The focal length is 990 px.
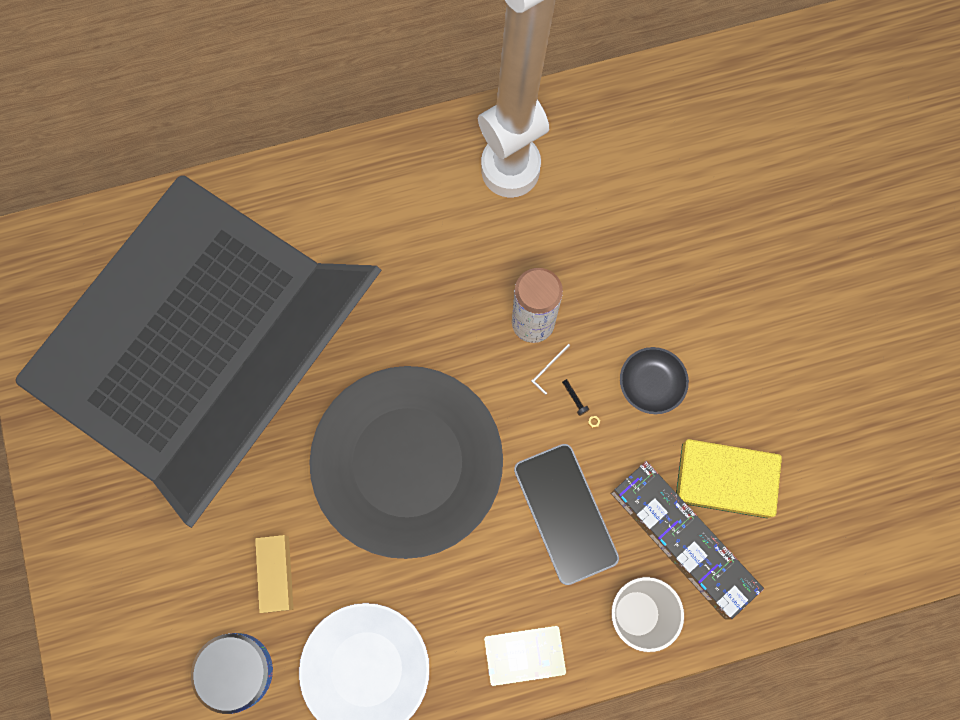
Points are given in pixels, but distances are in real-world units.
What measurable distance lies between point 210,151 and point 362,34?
45.8 centimetres

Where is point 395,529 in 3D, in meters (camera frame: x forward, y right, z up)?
(1.154, -0.098, -0.197)

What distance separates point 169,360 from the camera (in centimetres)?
120.1

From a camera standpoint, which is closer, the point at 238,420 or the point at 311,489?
the point at 238,420

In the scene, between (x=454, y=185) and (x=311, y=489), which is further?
(x=454, y=185)

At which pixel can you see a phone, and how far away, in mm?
[566, 514], 1159 mm

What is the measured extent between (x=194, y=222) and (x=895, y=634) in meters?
1.624

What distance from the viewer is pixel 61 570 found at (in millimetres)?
1154

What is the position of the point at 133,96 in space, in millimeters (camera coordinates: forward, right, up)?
(2336, -815, 620)

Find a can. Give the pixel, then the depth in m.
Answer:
(231, 673), 1.092 m

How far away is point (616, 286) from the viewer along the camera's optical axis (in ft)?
4.048

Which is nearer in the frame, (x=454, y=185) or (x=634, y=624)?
(x=634, y=624)

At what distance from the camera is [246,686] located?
1.089 metres

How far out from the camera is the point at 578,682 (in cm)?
112.2

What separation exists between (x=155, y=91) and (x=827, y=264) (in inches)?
67.13

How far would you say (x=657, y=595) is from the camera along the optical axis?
1.115 m

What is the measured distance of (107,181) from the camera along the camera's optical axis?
7.496 ft

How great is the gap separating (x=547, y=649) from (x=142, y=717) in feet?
1.514

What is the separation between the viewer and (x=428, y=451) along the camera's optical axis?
3.876 ft
